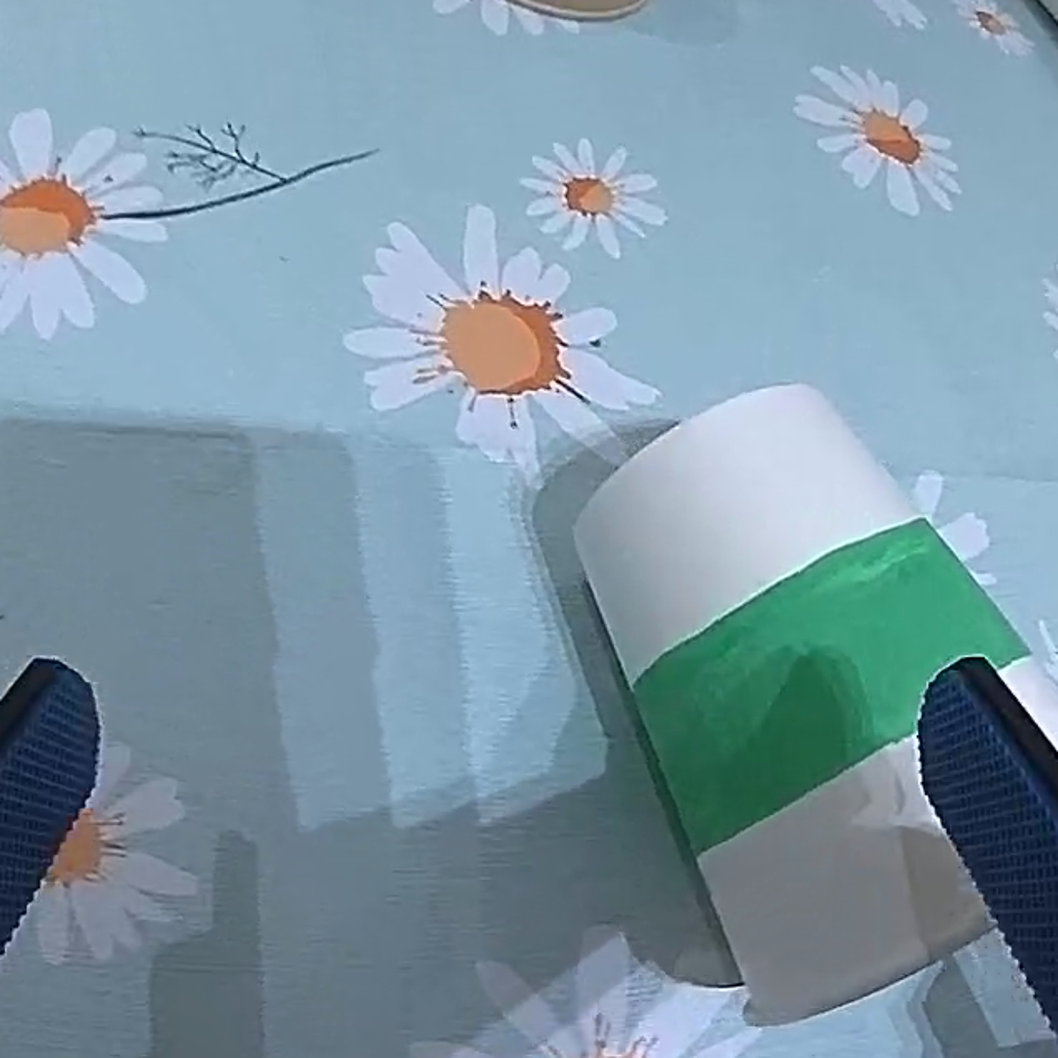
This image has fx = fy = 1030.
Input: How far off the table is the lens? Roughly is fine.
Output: about 18 centimetres
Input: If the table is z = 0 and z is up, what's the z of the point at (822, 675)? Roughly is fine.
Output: about 6 centimetres
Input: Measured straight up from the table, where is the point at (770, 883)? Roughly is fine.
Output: about 4 centimetres
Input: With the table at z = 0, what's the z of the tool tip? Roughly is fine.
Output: about 5 centimetres
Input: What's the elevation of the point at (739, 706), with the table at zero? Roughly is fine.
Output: about 5 centimetres
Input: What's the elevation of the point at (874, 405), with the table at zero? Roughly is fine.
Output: about 0 centimetres
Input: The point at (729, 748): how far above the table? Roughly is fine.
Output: about 4 centimetres
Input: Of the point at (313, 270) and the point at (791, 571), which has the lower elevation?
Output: the point at (313, 270)
